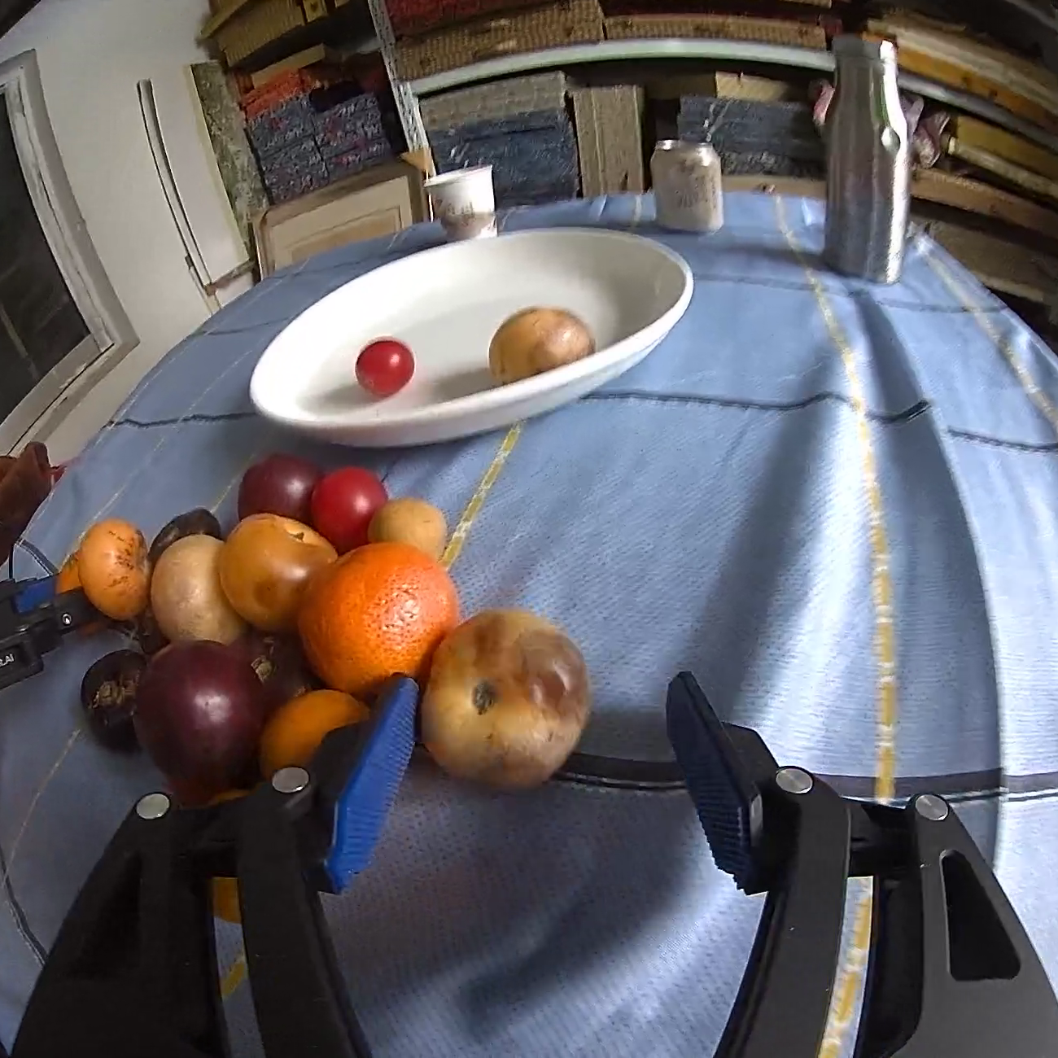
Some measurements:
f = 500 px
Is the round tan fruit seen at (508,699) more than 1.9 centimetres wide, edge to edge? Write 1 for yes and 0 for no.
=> 1
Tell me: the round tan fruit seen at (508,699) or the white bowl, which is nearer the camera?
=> the round tan fruit
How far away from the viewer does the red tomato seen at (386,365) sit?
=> ~22.7 centimetres
